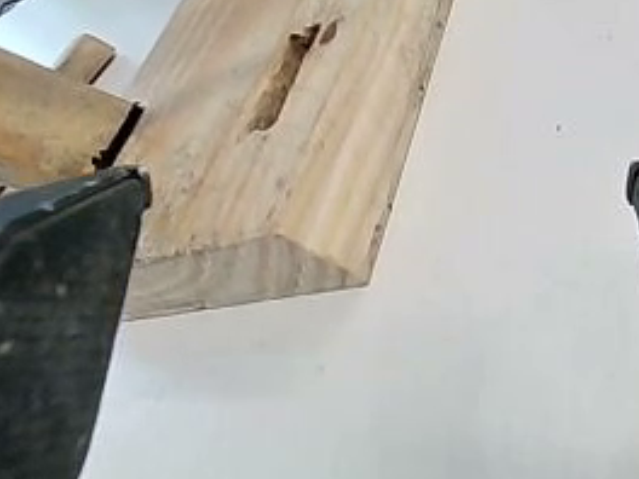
Question: Distance from camera: which is greater, pixel (202, 206) or pixel (73, 257)? Answer in JSON.
Answer: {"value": "pixel (202, 206)"}

Question: How do pixel (436, 368) and pixel (531, 15) compare, which is closer to the camera? Answer in JSON.
Answer: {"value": "pixel (436, 368)"}

Question: Work out which of pixel (436, 276) and pixel (301, 100) is closer to the camera. Answer in JSON.
Answer: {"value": "pixel (436, 276)"}

